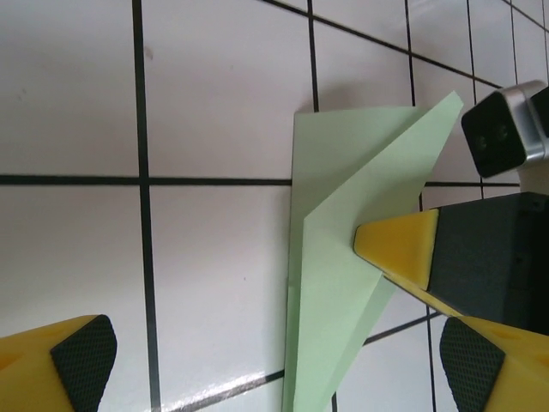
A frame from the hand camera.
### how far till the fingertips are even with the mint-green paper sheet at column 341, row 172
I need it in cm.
about 12.8 centimeters

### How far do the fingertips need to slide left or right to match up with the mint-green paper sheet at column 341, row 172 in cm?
right: 4.0 centimeters

